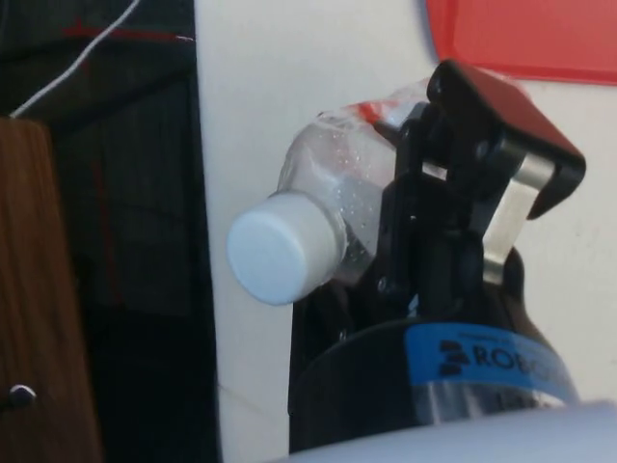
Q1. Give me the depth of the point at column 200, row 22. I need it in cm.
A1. 56.2

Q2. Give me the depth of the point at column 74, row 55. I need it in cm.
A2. 137.7

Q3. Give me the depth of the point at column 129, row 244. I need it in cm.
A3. 157.0

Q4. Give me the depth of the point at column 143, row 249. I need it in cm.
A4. 156.7

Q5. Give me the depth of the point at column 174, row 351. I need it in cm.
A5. 154.2

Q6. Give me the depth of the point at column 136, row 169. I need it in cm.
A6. 147.4

